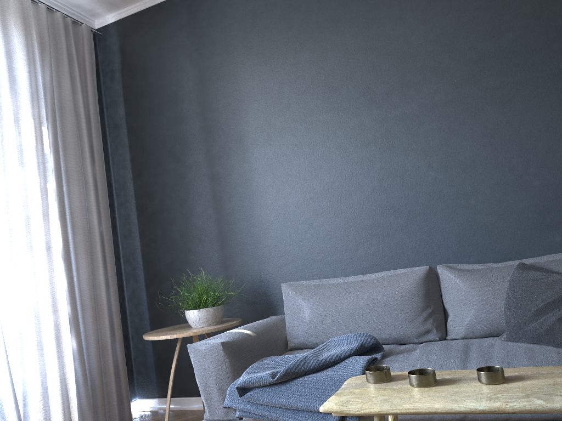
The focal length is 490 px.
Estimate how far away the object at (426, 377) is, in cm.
128.5
